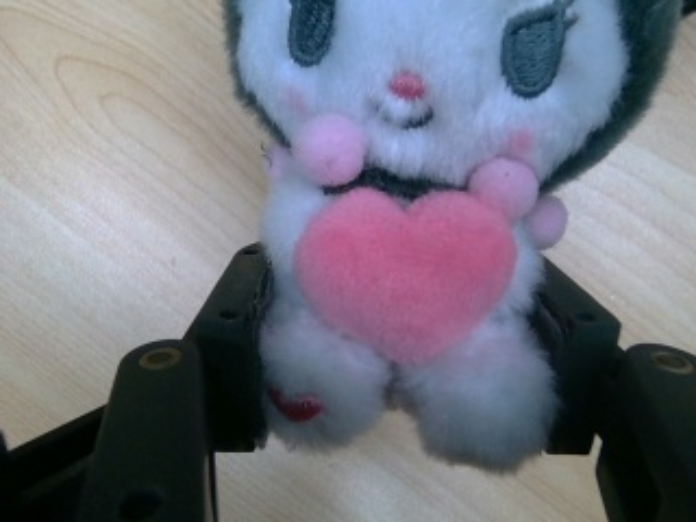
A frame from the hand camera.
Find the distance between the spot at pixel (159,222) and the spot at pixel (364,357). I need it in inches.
5.0
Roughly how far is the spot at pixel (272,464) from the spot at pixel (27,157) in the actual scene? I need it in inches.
5.8
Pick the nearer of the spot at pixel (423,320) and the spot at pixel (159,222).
spot at pixel (423,320)
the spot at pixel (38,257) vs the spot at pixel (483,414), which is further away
spot at pixel (38,257)
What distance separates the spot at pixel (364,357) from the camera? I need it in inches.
2.9
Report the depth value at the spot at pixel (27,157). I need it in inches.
6.9
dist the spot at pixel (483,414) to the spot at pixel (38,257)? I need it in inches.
6.9
